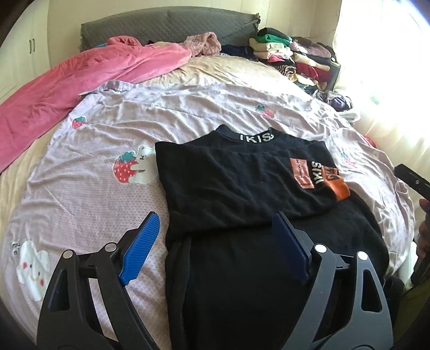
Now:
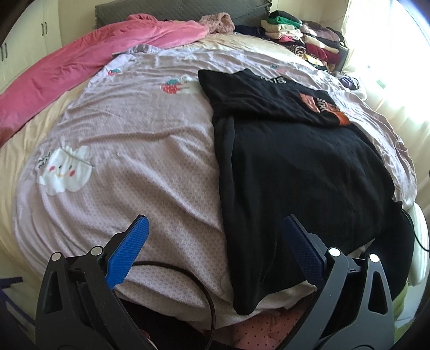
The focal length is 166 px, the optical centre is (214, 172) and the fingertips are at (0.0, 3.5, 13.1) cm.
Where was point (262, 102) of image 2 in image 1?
[234, 205]
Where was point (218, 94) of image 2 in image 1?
[176, 192]
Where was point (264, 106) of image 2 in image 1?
[236, 211]
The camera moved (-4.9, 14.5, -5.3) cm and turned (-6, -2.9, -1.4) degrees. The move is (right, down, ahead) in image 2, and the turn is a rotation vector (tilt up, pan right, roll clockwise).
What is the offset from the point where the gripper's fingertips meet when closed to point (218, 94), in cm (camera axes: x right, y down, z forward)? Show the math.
Same point in image 1: (176, 192)
Lens distortion: too large to triangulate
Estimated depth ≈ 28.3 cm
Right of the camera ≈ 0.7 cm
Down from the camera ≈ -14.4 cm
Offset = (right, down, depth) - fingertips = (0.7, -14.4, 28.3) - (0.0, 3.5, 13.1) = (0.7, -17.9, 15.2) cm
Between the fingers? no
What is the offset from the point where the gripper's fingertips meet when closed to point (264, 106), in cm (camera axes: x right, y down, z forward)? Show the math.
Same point in image 1: (236, 211)
Lens distortion: too large to triangulate
Estimated depth ≈ 26.6 cm
Right of the camera ≈ 8.8 cm
Down from the camera ≈ -11.5 cm
Offset = (right, down, depth) - fingertips = (8.8, -11.5, 26.6) - (0.0, 3.5, 13.1) = (8.8, -15.0, 13.5) cm
Between the fingers? no
